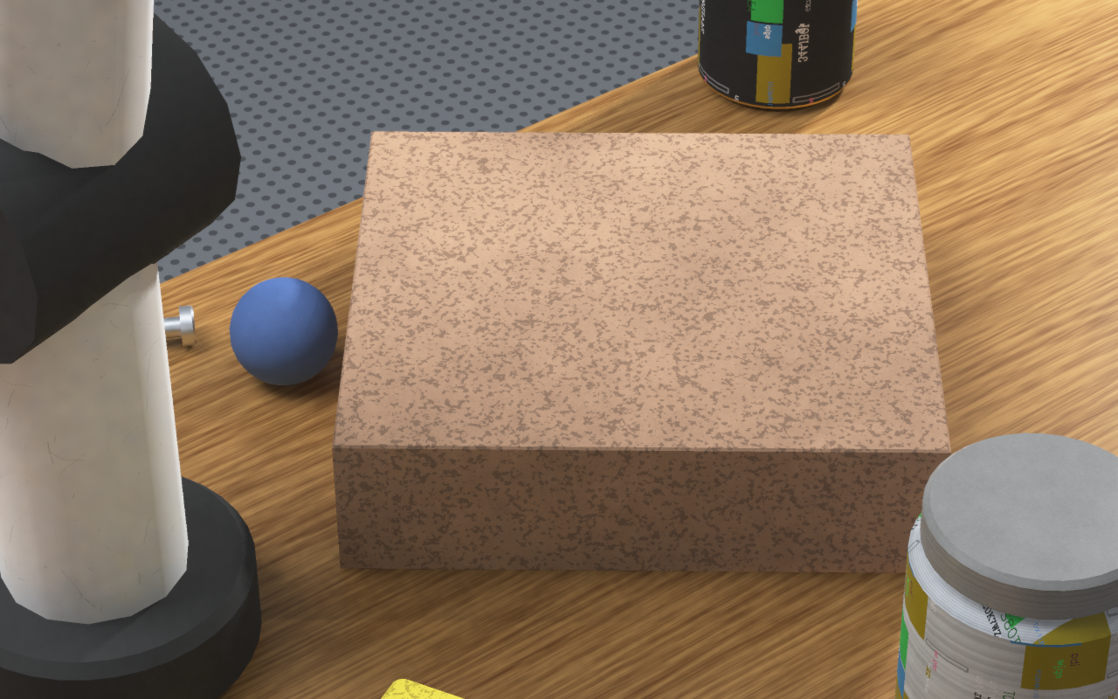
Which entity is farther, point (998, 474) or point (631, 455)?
point (631, 455)

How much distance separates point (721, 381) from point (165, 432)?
198 mm

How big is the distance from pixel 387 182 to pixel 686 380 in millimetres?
161

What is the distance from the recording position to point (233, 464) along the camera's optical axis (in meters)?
1.068

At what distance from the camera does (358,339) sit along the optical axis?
3.397ft

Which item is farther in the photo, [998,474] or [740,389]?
[740,389]

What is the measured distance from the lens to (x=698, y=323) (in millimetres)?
1041

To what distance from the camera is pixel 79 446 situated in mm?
908

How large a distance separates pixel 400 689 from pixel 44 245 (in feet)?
0.617

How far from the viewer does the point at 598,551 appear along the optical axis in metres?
1.016

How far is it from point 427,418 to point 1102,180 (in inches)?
13.66

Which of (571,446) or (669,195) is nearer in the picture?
(571,446)

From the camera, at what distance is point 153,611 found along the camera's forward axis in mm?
956

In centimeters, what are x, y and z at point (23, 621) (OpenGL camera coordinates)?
(-17.1, -8.7, -95.3)

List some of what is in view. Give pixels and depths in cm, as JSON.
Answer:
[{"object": "ball", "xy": [283, 331], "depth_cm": 107.7}]

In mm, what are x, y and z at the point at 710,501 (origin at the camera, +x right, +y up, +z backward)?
(51, -51, -1001)

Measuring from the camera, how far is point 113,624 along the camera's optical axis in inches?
37.47

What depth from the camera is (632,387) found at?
1.013m
